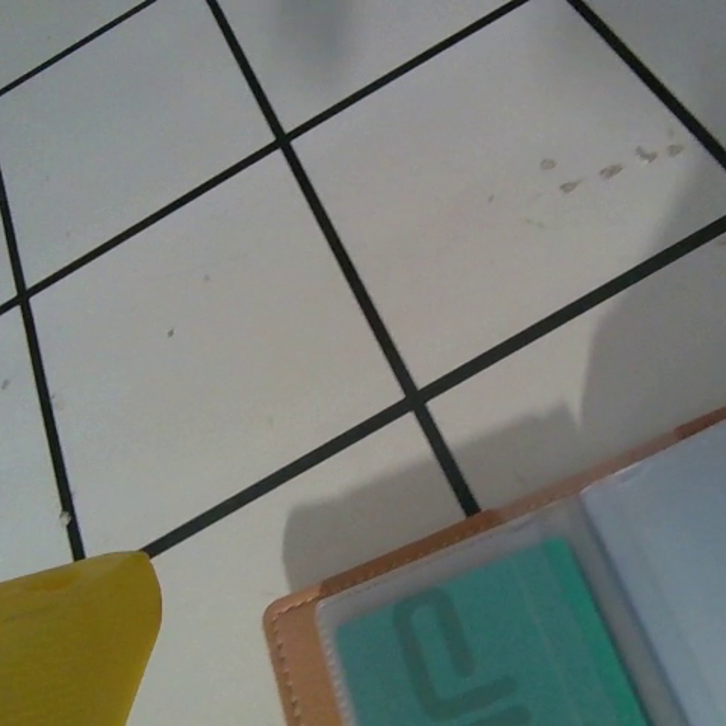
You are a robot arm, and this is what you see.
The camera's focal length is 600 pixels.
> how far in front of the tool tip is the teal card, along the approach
1.4 centimeters
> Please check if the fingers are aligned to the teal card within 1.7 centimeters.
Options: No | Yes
No
